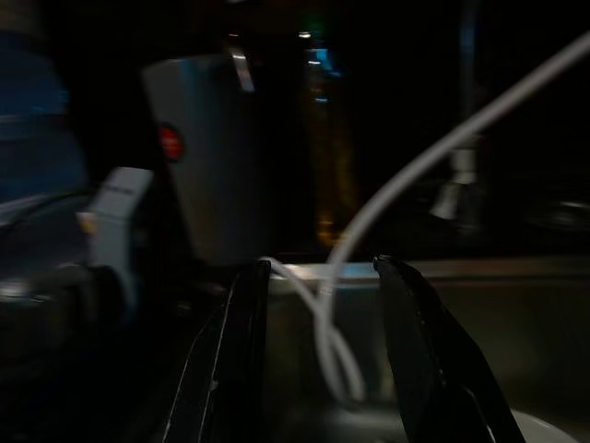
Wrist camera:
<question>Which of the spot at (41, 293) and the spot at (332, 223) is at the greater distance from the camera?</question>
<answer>spot at (332, 223)</answer>
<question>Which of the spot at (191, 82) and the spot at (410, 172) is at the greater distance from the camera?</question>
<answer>spot at (191, 82)</answer>
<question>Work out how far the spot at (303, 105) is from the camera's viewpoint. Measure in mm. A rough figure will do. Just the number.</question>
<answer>428</answer>
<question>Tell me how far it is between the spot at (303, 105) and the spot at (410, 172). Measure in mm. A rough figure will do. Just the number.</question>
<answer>165</answer>
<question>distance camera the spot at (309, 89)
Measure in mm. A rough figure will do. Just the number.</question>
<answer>419</answer>
